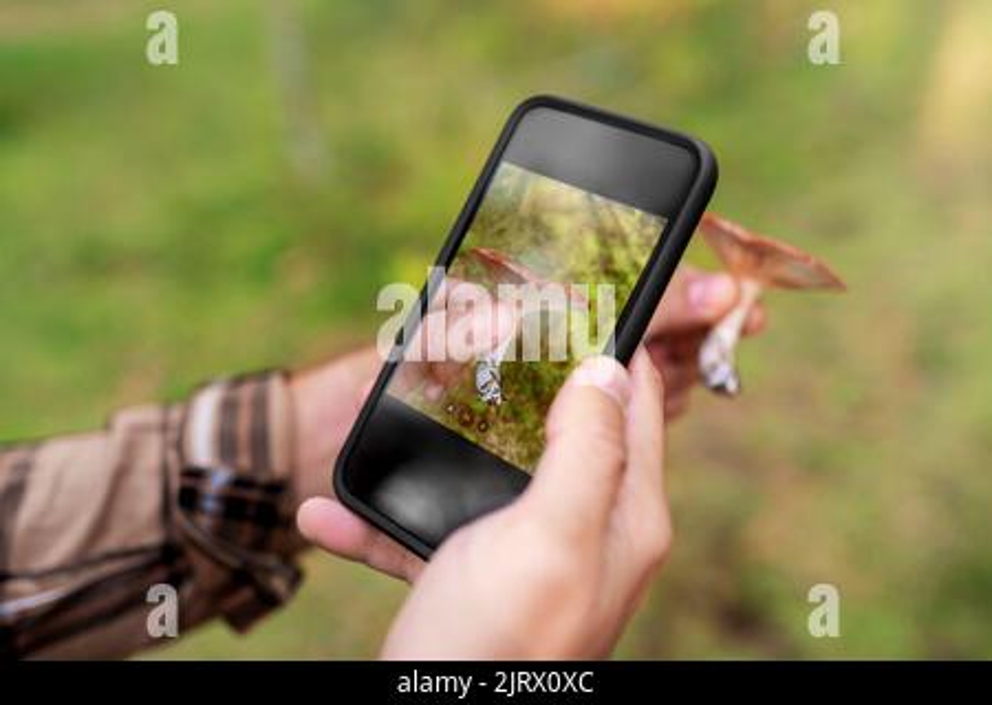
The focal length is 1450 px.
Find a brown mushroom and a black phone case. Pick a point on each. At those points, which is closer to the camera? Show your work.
Brown mushroom: pixel (752, 283), depth ≈ 49.4 cm
Black phone case: pixel (629, 316), depth ≈ 41.3 cm
Compare the depths: 41.3 < 49.4
Closer: black phone case
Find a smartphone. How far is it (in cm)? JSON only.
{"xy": [532, 239], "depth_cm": 44.0}
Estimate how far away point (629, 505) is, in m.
0.372
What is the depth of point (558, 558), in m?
0.349
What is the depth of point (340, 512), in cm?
43.3
